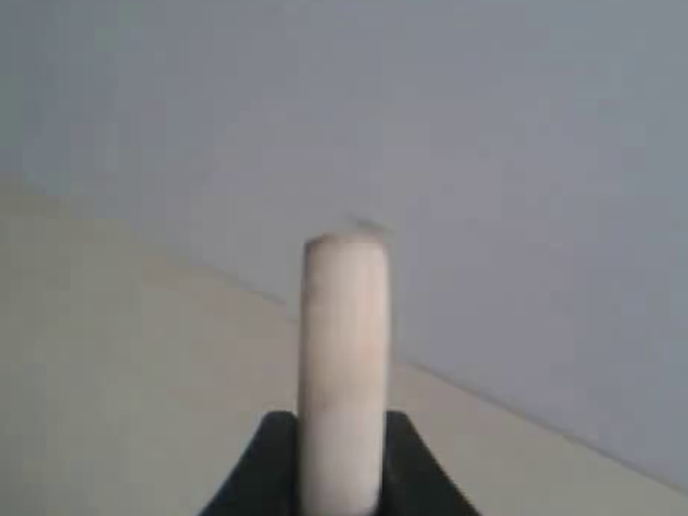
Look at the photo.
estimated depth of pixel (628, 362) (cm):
47.7
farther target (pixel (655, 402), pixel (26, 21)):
pixel (26, 21)
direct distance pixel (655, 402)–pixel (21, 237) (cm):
62.4
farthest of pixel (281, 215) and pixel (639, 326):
pixel (281, 215)
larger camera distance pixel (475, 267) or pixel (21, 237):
pixel (21, 237)
